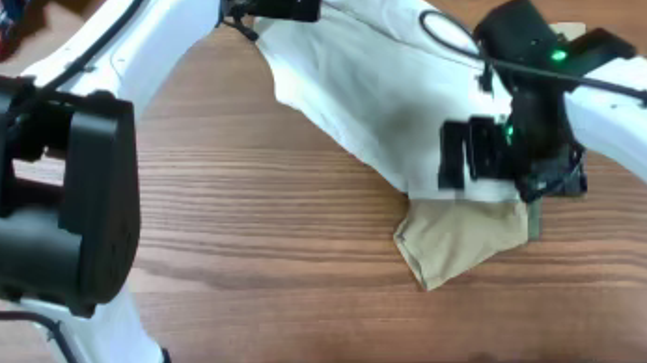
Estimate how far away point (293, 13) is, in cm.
82.3
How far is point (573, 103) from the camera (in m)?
0.597
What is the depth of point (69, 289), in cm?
48.2
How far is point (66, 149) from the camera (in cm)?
50.7
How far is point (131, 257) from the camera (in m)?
0.521
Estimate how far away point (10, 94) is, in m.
0.471
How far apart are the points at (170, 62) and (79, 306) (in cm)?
17.4
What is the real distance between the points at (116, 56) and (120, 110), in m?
0.060
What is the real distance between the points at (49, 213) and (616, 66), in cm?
38.2
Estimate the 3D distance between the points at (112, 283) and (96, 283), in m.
0.023
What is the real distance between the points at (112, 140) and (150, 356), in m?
0.280
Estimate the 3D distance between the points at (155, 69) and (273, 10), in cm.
27.5
